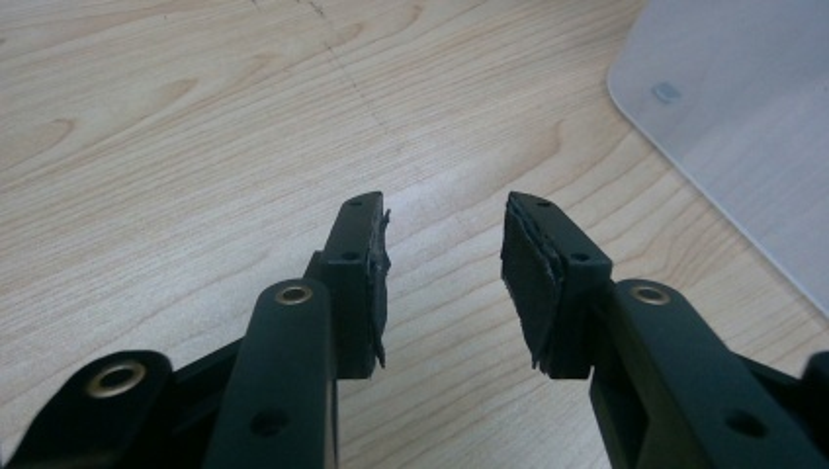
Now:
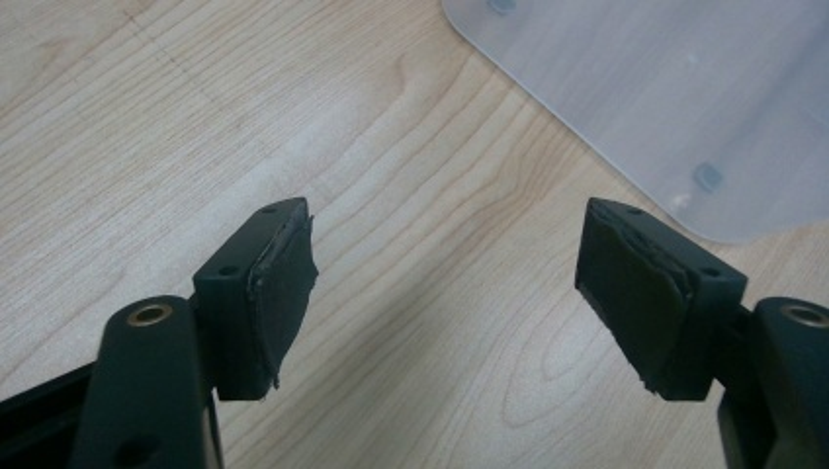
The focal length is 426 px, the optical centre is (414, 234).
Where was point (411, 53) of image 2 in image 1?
[570, 120]
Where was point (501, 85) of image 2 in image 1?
[658, 165]
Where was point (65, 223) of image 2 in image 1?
[230, 198]
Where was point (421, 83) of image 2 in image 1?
[576, 147]
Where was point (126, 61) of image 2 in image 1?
[316, 79]
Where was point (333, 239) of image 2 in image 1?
[467, 272]
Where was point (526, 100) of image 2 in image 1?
[683, 185]
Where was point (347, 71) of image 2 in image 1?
[506, 123]
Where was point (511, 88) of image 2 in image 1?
[668, 171]
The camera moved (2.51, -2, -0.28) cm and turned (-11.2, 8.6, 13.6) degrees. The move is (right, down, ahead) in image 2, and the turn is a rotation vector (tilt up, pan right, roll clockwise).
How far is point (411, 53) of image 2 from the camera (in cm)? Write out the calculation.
In image 1: (570, 120)
Lens distortion: small
Without the rotation = (570, 120) rotated by (11.2, -8.6, -13.6) degrees = (469, 3)
Disparity in x = 469 - 411 = 58 px
Pixels from centre = 469 - 414 = 55 px
Depth = (focal length * move right - pixels from centre * move ahead) / disparity = (426 * 2.51 - 55 * (-0.28)) / 58 = (1069.26 - (-15.4)) / 58 = 1084.66 / 58 = 18.7 cm
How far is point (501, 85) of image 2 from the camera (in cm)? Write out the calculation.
In image 1: (658, 165)
Lens distortion: small
Without the rotation = (658, 165) rotated by (11.2, -8.6, -13.6) degrees = (560, 35)
Disparity in x = 560 - 501 = 59 px
Pixels from centre = 560 - 414 = 146 px
Depth = (focal length * move right - pixels from centre * move ahead) / disparity = (426 * 2.51 - 146 * (-0.28)) / 59 = (1069.26 - (-40.88)) / 59 = 1110.14 / 59 = 18.8 cm
